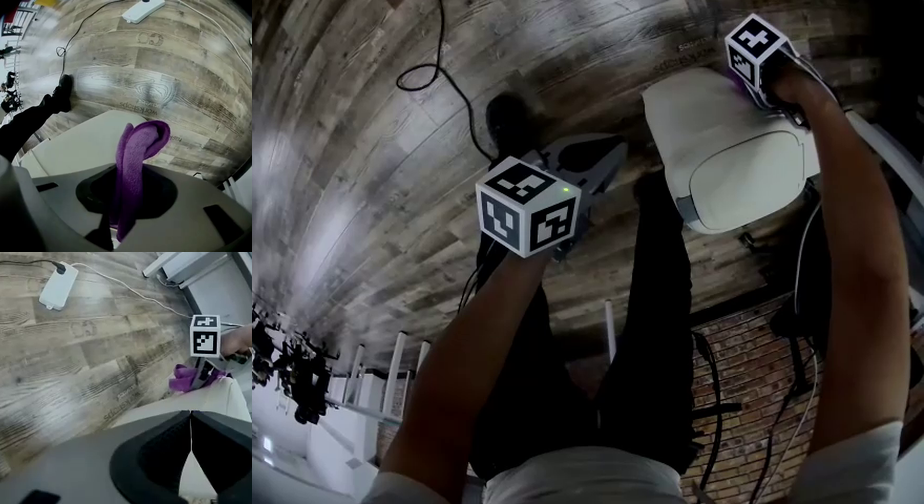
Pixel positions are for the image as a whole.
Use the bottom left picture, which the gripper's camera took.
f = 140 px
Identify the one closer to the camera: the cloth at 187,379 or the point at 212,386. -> point at 212,386
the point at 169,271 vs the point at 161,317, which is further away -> point at 169,271
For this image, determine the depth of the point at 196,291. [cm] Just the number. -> 128.2
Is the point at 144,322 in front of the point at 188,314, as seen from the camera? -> yes
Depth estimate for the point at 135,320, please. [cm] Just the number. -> 74.6
